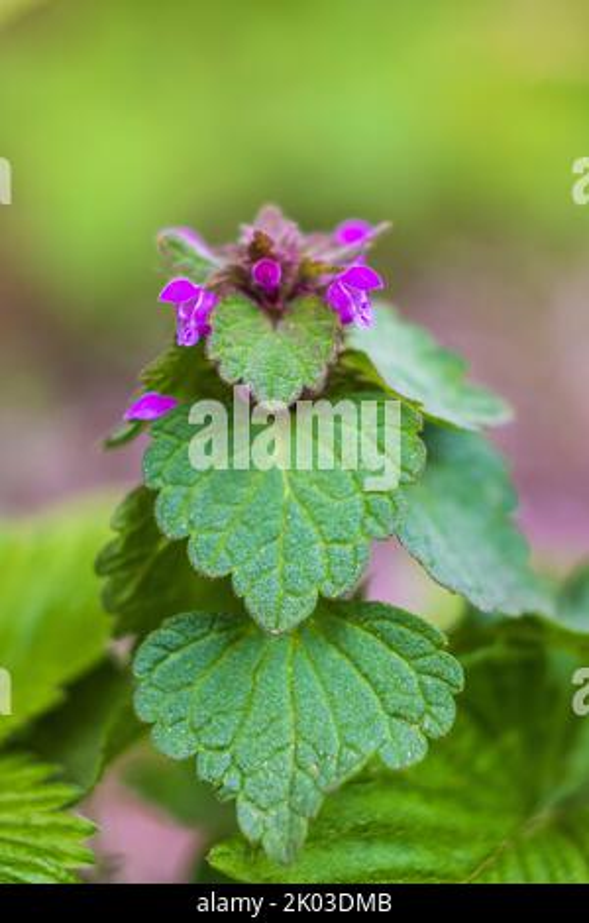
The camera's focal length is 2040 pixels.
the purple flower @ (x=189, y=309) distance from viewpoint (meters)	0.159
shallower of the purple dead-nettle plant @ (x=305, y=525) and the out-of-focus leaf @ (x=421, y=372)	purple dead-nettle plant
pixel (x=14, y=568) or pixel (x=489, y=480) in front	pixel (x=489, y=480)
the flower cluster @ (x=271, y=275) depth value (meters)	0.163
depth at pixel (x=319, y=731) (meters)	0.153
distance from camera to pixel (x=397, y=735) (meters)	0.154
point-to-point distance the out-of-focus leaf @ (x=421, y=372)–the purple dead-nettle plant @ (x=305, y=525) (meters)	0.030
